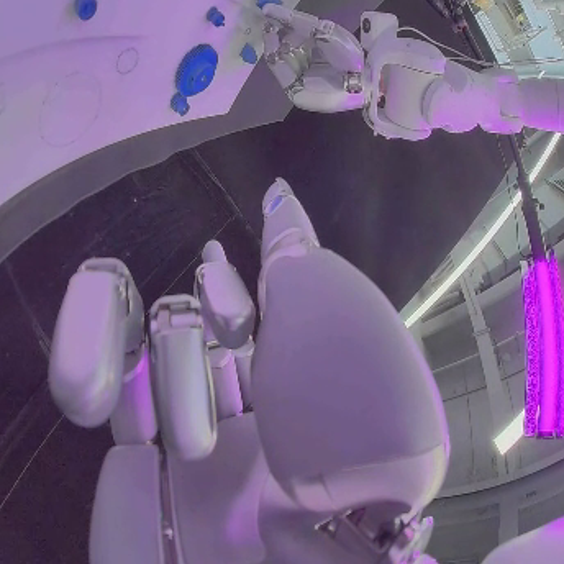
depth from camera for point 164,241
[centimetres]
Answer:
Approximately 76.1cm.
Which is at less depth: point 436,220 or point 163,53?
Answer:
Point 163,53.
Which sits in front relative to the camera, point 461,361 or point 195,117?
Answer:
Point 195,117.
